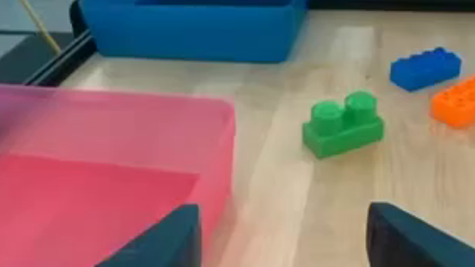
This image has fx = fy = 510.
Farther one, the small green studded brick seen at (x=344, y=128) or the blue block seen at (x=427, y=69)? The blue block, it's more distant.
What's the end-to-end length of the small green studded brick seen at (x=344, y=128), in inches? About 2.5 inches.
How far away from the viewer does the pink tray sit, in inches? The camera is 17.0 inches from the pink tray.
Tell me how wide the small green studded brick seen at (x=344, y=128) is. Answer in inches. It's about 1.6 inches across.
